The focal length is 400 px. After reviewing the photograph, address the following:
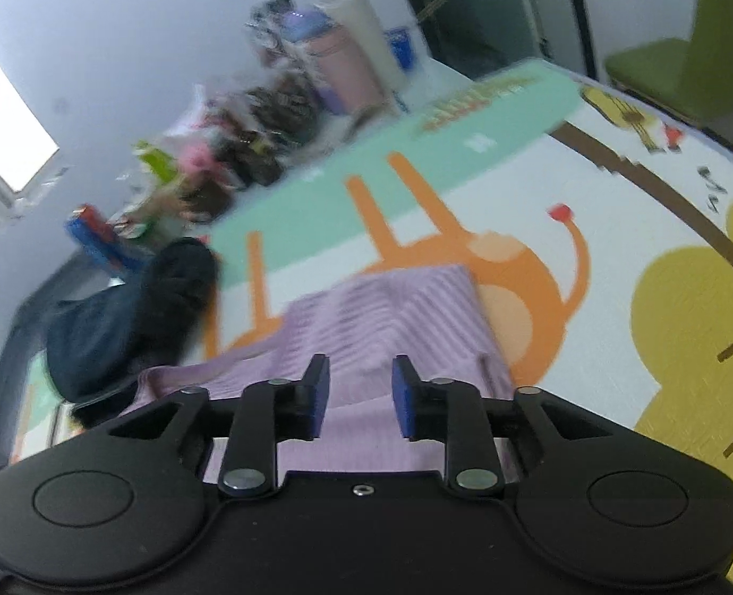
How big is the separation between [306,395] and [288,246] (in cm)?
38.8

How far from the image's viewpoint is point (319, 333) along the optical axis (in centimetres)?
32.9

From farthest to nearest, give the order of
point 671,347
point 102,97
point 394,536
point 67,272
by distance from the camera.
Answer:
point 67,272, point 102,97, point 671,347, point 394,536

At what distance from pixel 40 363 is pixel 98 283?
967mm

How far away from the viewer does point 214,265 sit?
19.27 inches

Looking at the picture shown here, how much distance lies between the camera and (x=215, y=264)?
0.495 meters

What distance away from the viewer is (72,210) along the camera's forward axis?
1231mm

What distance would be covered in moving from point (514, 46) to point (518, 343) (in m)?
2.166

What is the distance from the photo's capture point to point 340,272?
0.397 meters

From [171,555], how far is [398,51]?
2.606 feet

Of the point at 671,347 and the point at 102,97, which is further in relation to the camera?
the point at 102,97

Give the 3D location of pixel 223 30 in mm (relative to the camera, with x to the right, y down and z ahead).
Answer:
(-448, -821, 969)

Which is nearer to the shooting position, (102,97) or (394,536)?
(394,536)

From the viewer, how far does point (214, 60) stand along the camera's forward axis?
1.026 meters

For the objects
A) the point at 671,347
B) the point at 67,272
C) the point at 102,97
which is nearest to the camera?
the point at 671,347

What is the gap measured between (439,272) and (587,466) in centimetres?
24.3

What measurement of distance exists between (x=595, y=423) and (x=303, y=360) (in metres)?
0.274

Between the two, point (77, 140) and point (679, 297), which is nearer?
point (679, 297)

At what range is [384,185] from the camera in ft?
1.497

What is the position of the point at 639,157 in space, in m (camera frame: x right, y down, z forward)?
(0.271, -0.132, 0.307)

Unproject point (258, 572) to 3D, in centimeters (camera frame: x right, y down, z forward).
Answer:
(-1.3, 3.4, 3.9)

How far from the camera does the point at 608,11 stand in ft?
3.318

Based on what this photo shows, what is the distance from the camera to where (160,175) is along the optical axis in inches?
27.50
